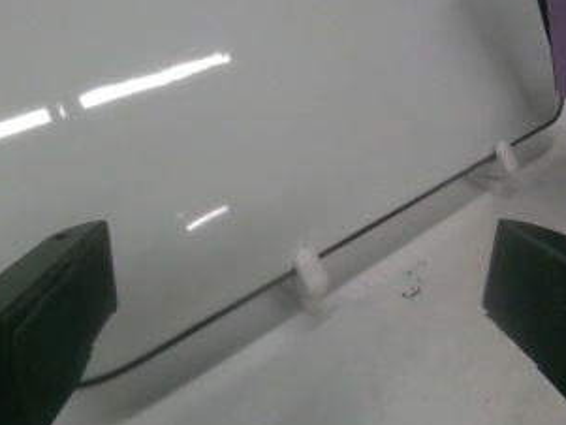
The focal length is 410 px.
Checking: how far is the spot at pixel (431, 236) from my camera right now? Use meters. 0.252 meters
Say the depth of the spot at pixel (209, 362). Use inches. 7.2 inches
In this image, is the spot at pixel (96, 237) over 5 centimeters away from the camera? yes
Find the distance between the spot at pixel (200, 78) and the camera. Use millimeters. 170 millimeters
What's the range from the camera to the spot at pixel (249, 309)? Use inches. 8.0 inches
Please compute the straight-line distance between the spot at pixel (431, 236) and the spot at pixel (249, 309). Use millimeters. 122 millimeters
